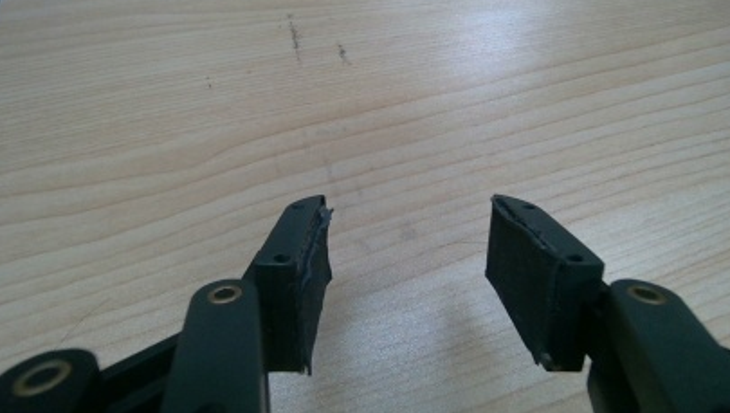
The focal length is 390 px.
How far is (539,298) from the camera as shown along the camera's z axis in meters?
0.078

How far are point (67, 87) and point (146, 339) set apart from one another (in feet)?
0.441

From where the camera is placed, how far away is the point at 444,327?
12.1 centimetres

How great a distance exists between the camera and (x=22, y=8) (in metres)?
0.215

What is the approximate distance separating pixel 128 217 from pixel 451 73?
0.148 metres

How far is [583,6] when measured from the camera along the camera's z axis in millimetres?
208

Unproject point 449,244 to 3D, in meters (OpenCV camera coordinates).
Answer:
(0.029, 0.013, 0.136)

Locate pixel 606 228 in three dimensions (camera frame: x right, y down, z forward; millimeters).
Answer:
(86, 8, 138)

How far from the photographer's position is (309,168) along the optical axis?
15.4 centimetres

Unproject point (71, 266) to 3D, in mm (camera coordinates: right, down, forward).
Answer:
(-101, 21, 135)

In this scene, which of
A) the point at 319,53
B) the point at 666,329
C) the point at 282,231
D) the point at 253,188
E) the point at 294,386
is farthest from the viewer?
the point at 319,53

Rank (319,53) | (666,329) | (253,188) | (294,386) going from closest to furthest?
(666,329) < (294,386) < (253,188) < (319,53)

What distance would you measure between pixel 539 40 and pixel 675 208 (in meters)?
0.102

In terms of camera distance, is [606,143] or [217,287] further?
[606,143]

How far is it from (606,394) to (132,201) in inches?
6.18

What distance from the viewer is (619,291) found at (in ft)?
0.221

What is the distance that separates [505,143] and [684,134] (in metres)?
0.075

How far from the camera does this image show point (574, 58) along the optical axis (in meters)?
0.185

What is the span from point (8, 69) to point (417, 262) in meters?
0.216

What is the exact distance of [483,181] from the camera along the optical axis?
0.149 meters

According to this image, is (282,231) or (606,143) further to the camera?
(606,143)

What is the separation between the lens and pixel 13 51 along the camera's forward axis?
0.645 feet

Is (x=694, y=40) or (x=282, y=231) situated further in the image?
(x=694, y=40)
